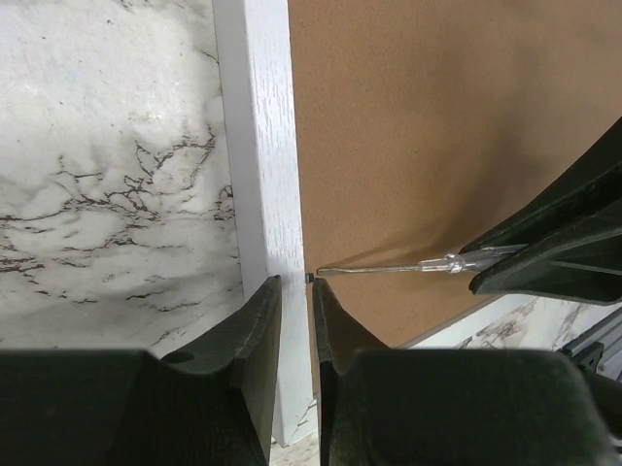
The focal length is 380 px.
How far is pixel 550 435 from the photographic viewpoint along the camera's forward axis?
0.097ft

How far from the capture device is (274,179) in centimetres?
14.5

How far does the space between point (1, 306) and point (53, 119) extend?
0.06 meters

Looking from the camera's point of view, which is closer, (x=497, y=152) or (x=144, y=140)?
(x=144, y=140)

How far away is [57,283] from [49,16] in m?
0.09

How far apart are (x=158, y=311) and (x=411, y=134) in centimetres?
14.7

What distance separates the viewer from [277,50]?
0.448 feet

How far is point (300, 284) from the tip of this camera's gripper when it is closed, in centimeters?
1.4

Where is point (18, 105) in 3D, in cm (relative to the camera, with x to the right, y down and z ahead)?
(-9.1, -4.1, 11.6)

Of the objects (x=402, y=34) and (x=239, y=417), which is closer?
(x=239, y=417)

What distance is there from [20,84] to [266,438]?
130mm

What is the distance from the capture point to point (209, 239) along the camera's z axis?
16.1 centimetres

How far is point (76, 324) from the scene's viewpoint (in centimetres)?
13.7

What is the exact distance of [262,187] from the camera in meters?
0.14

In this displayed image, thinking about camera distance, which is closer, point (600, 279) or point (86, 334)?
point (86, 334)

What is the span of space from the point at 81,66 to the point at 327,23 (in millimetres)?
93

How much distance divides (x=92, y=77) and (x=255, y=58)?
0.06 m

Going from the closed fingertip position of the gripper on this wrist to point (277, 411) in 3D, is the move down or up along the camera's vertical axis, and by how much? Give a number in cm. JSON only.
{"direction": "down", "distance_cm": 6.0}

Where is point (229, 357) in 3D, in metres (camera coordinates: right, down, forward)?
(-0.016, 0.023, 0.073)

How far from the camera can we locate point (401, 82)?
0.611 ft

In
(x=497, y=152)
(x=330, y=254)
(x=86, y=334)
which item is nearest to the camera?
(x=86, y=334)

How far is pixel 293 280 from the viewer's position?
0.525 feet

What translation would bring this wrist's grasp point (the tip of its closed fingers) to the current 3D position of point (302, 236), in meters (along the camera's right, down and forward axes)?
(0.002, -0.019, 0.010)

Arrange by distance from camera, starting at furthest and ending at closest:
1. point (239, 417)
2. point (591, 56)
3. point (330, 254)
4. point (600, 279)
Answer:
point (591, 56)
point (600, 279)
point (330, 254)
point (239, 417)

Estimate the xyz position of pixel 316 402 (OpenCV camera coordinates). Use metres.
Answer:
(0.001, 0.079, 0.183)

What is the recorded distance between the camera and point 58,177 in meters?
0.13

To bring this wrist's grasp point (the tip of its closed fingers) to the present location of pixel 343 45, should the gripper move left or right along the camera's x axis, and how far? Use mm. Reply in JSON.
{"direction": "right", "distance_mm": 19}
